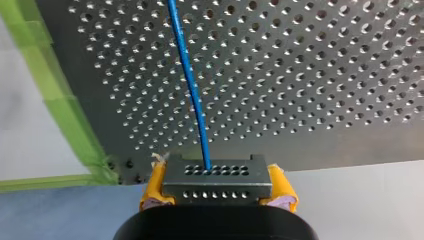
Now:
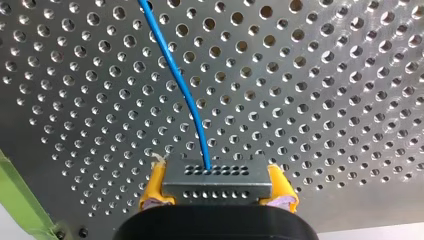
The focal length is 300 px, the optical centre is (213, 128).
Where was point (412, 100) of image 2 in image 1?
[412, 48]
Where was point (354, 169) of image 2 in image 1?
[361, 110]
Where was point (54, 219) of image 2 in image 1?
[107, 151]
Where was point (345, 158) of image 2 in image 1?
[353, 100]
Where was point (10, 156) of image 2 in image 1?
[75, 95]
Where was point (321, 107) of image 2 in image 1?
[335, 54]
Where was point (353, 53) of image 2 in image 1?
[364, 6]
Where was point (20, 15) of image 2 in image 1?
out of view
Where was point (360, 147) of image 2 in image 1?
[367, 90]
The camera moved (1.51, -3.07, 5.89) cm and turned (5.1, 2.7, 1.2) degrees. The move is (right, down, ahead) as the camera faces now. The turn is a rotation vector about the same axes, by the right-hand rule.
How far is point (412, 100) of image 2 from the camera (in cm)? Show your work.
In image 1: (412, 48)
Lens distortion: small
Corrected for the turn = (412, 48) rotated by (-5.1, -2.7, -1.2) degrees = (387, 74)
Parallax in y = 74 - 100 = -26 px
Pixels from centre = 74 - 128 = -54 px
Depth = (focal length * move down - pixels from centre * move ahead) / parallax = (300 * (-3.07) - (-54) * 5.89) / (-26) = (-921 - (-318.06)) / (-26) = -602.94 / (-26) = 23.2 cm
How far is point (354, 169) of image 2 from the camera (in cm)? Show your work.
In image 1: (361, 110)
Lens distortion: small
Corrected for the turn = (361, 110) rotated by (-5.1, -2.7, -1.2) degrees = (343, 134)
Parallax in y = 134 - 169 = -35 px
Pixels from centre = 134 - 128 = 6 px
Depth = (focal length * move down - pixels from centre * move ahead) / parallax = (300 * (-3.07) - 6 * 5.89) / (-35) = (-921 - 35.34) / (-35) = -956.34 / (-35) = 27.3 cm
